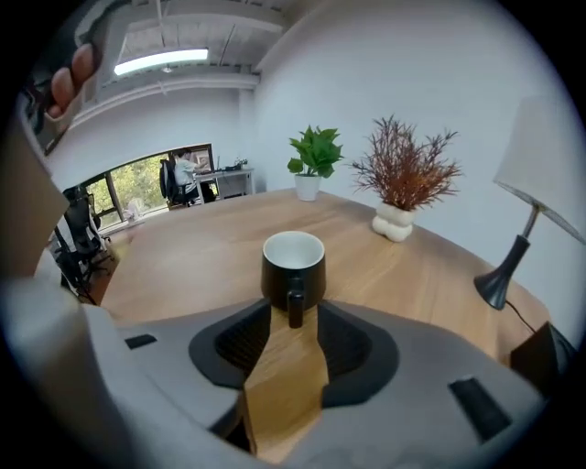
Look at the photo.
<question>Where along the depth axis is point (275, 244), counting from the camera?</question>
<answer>182 millimetres</answer>
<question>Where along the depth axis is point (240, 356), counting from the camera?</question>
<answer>67 millimetres</answer>
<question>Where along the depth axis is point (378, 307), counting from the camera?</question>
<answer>160 millimetres</answer>
